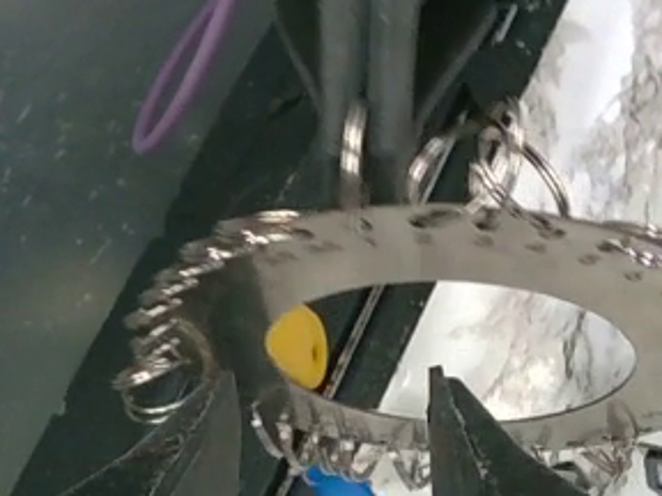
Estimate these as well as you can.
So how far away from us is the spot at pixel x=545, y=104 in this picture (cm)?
43cm.
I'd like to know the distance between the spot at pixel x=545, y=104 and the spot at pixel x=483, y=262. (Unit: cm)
27cm.
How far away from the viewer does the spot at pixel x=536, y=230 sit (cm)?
17cm.
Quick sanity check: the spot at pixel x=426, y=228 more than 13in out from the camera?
No.
